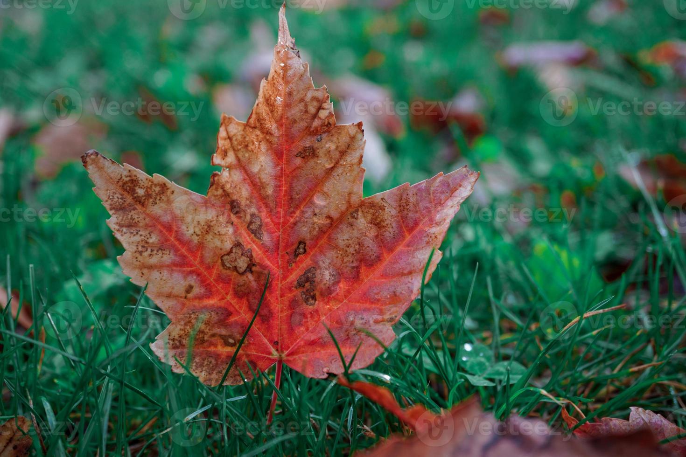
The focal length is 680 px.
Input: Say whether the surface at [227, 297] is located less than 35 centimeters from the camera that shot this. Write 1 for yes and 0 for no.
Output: 1
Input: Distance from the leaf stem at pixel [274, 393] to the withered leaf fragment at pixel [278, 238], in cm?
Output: Around 3.7 centimeters.
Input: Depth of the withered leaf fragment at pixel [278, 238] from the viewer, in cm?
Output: 16.6 centimeters.
